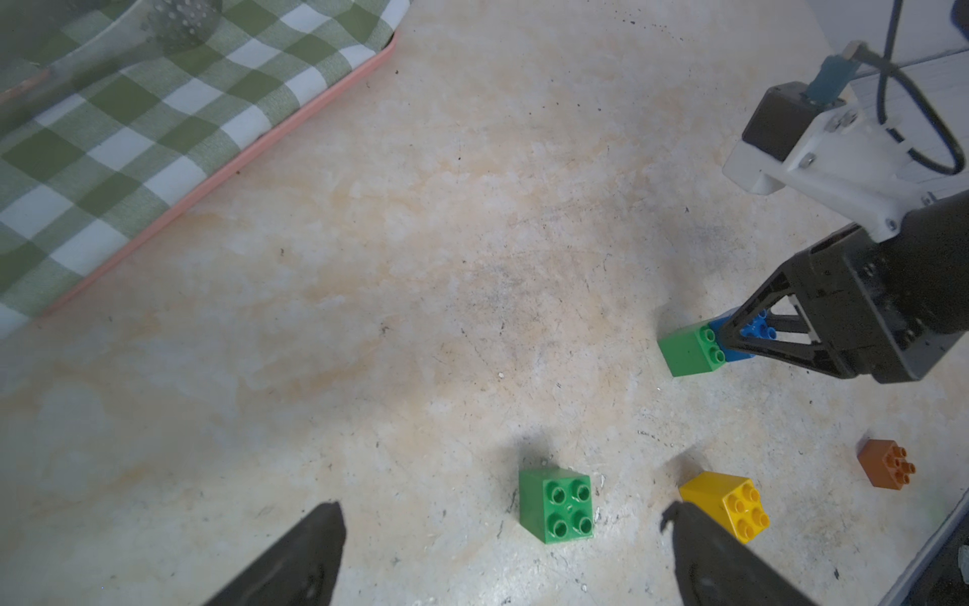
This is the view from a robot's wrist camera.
Q: Give the horizontal offset in the image from the fingertips to the green lego brick at (x=553, y=491). In inches, please.
A: 1.2 inches right
